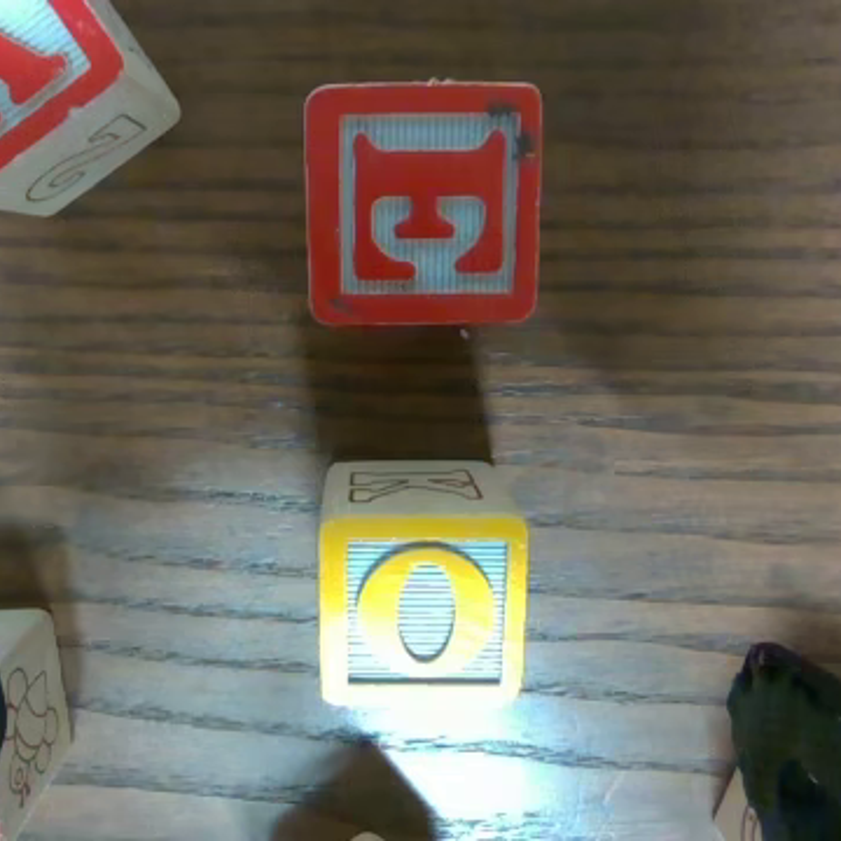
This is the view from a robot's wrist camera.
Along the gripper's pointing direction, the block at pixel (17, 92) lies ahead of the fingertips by 3.3 centimetres.
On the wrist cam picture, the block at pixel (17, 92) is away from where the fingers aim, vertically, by 6.8 centimetres up.
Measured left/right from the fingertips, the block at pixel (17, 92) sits 4.2 centimetres left.
